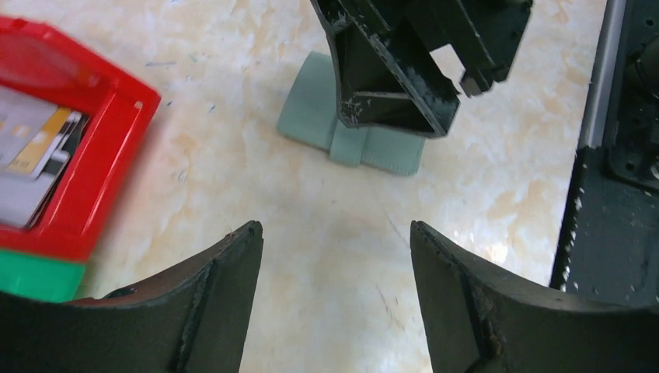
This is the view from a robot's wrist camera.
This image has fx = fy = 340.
From fingertips to the red plastic bin at pixel 51,67, what's the distance?
Options: 21.8 centimeters | 12.5 centimeters
21.8 centimeters
